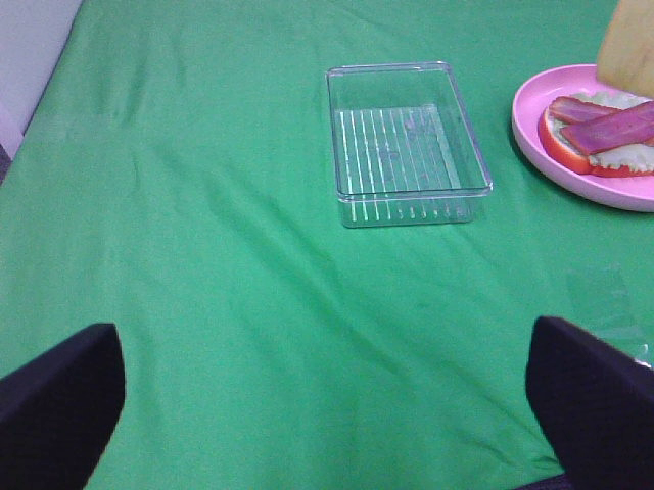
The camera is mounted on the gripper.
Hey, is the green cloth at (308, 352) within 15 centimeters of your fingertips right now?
No.
